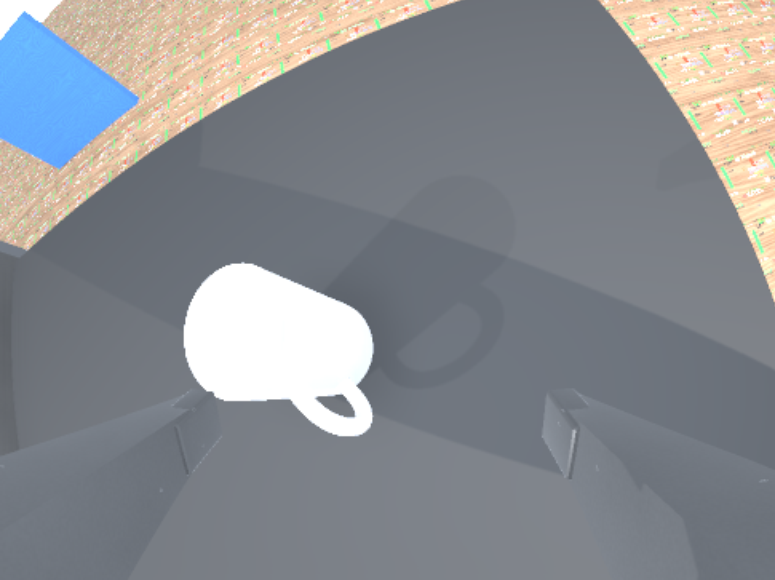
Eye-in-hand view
Q1. I need to center on pixel <277, 147>. Shift left or right?
A1. Left.

Q2. Which direction and how far sideways to align the fingertips with the mug?
A2. 0.093 m left.

Q3. Which side would I find pixel <475, 328> on relative to my fingers, left or right?
A3. Right.

Q4. left/right distance from the fingertips to pixel <211, 547>
A4. 0.163 m left.

